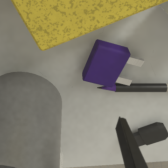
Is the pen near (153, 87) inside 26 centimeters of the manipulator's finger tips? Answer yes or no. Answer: Yes.
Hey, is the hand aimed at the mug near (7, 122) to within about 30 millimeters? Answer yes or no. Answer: No.
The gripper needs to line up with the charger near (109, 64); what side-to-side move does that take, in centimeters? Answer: right 5.4
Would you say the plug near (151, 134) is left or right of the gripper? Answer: right
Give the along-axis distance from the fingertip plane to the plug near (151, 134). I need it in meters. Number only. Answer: 0.077
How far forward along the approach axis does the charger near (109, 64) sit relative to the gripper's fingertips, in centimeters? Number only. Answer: 7.9
